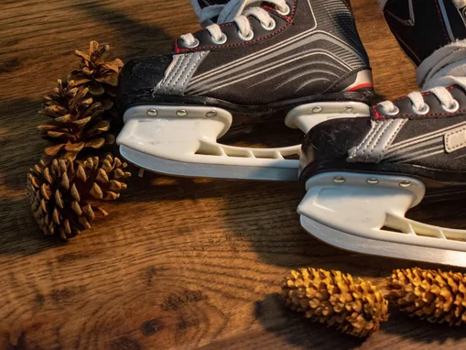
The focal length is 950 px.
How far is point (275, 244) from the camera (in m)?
0.864
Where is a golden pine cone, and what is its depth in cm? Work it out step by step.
Location: (336, 300)
Edge pixels: (283, 282), (387, 318)
Span in pixels = sqrt((387 - 283)**2 + (318 - 282)**2) = 110 px
True span ~ 9.1 cm
Depth = focal length * true span / span in pixels = 950 * 9.1 / 110 = 78.6 cm
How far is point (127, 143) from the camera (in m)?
0.886
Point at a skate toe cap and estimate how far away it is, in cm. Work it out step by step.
Location: (330, 145)
Edge pixels: (300, 175), (368, 117)
Span in pixels = sqrt((368 - 300)**2 + (175 - 117)**2) = 89 px
True span ~ 7.8 cm
Depth = focal length * true span / span in pixels = 950 * 7.8 / 89 = 83.3 cm
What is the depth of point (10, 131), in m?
0.987
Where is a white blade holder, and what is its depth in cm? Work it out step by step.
Location: (201, 147)
Edge pixels: (119, 143), (368, 114)
Span in pixels = sqrt((368 - 119)**2 + (143 - 114)**2) = 251 px
True span ~ 23.6 cm
Depth = focal length * true span / span in pixels = 950 * 23.6 / 251 = 89.3 cm
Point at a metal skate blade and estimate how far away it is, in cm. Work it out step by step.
Location: (210, 168)
Edge pixels: (122, 155), (298, 177)
Span in pixels = sqrt((298 - 122)**2 + (177 - 155)**2) = 177 px
True span ~ 16.7 cm
Depth = focal length * true span / span in pixels = 950 * 16.7 / 177 = 89.6 cm
